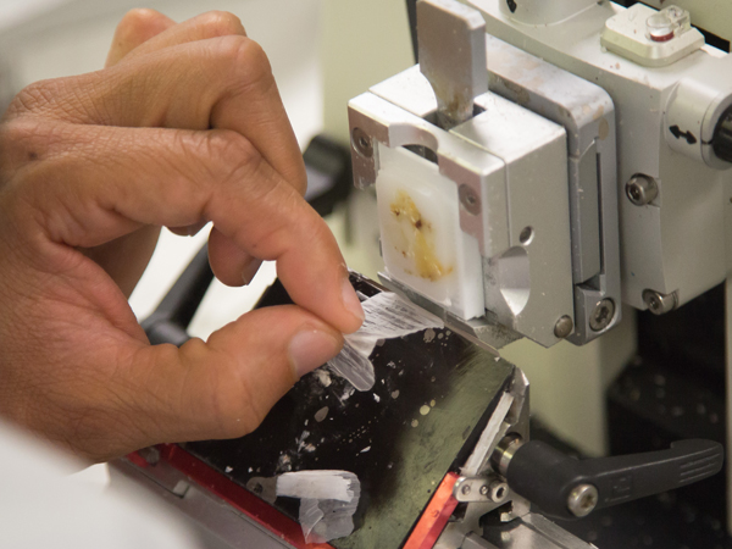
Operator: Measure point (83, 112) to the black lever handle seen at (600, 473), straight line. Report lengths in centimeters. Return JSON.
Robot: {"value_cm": 18.0}
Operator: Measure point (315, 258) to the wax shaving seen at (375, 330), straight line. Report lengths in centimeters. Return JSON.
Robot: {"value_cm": 3.4}
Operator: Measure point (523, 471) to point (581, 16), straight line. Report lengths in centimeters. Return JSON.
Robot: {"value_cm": 12.8}
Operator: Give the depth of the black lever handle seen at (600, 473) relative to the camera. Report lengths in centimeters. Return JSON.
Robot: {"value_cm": 38.0}
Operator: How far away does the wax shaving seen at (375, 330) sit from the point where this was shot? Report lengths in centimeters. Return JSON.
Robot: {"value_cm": 42.5}
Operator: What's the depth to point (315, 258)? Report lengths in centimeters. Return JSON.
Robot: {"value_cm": 40.5}
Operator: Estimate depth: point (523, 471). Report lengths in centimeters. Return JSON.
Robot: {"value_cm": 39.1}
